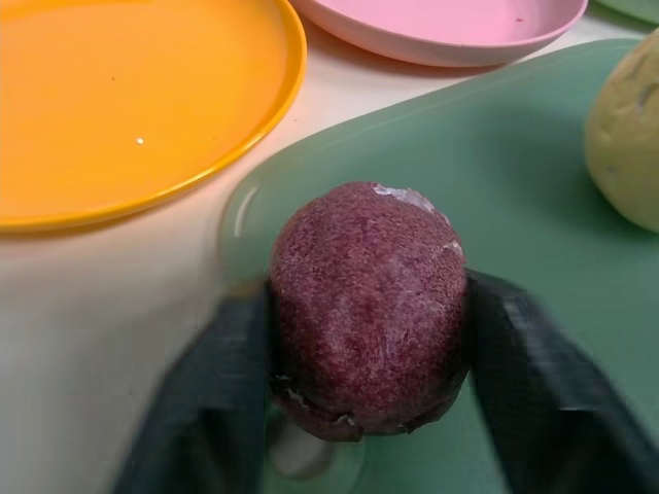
- Which would the camera see as farther away: the spot at pixel 612,406 or the spot at pixel 331,447?
- The spot at pixel 331,447.
- the depth at the purple ball @ 367,305?
- About 0.080 metres.
- Guess how far the spot at pixel 308,419 is from the lens.
- Roughly 0.086 metres from the viewpoint.
- How far is the spot at pixel 139,199 from where the picture was taken?
- It's 0.139 metres away.
- is the spot at pixel 529,93 further away than 0.088 metres from cam
- yes
- Length of the straight line joining the purple ball @ 367,305 and the spot at pixel 612,406?
- Estimated: 0.042 metres.
- What's the 3D distance the spot at pixel 562,208 to the spot at pixel 308,419?
- Somewhere around 0.138 metres.
